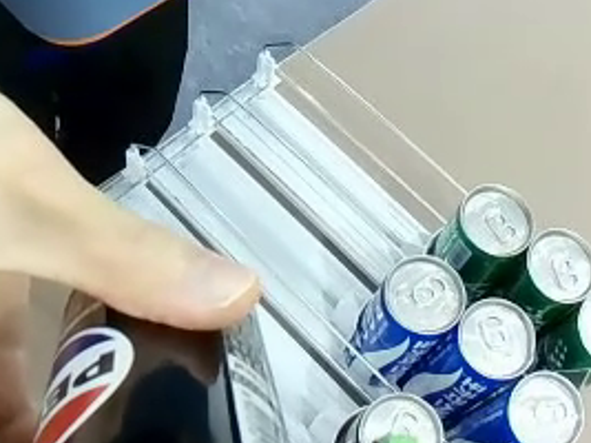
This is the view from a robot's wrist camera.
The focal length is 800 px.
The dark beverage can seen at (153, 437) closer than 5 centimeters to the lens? no
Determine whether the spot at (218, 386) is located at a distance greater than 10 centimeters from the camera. yes
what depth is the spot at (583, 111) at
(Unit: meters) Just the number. 0.744
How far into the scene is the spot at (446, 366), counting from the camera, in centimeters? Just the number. 49.6
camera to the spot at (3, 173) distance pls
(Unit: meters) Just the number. 0.189
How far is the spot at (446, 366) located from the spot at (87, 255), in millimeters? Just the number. 360
